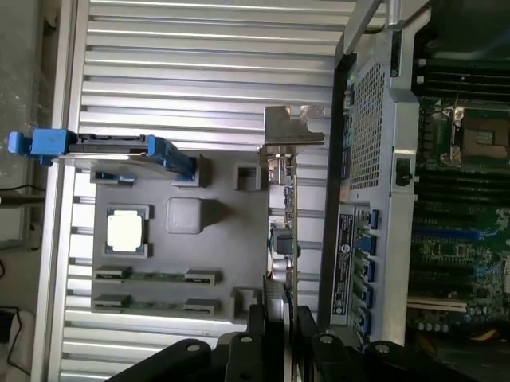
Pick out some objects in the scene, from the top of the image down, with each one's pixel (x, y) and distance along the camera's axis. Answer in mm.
- silver computer case: [385, 114]; 240 mm
- green motherboard: [459, 283]; 361 mm

